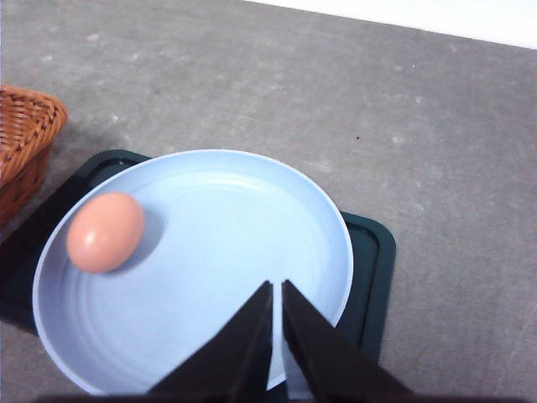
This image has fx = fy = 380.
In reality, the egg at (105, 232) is 2.2 inches wide.
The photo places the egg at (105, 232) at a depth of 9.4 inches.
